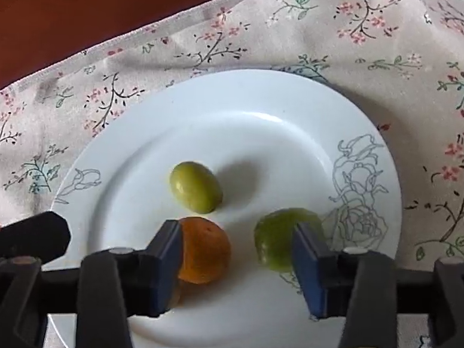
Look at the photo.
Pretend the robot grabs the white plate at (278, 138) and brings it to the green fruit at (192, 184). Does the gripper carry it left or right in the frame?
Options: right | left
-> left
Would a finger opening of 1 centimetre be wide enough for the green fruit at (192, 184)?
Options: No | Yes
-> No
